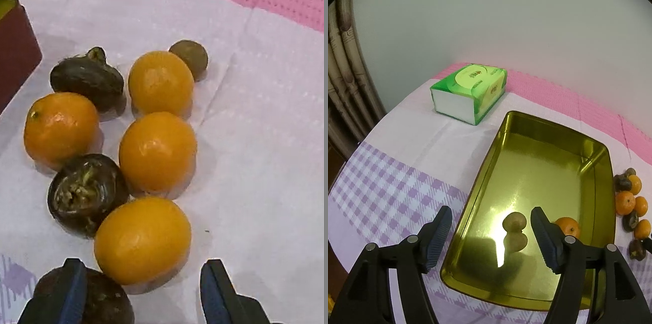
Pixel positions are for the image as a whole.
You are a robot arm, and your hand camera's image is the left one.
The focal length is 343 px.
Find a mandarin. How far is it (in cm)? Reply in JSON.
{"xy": [143, 240], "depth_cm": 13.0}
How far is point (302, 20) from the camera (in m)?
0.232
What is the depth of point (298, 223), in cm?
15.7
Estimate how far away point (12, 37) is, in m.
0.200
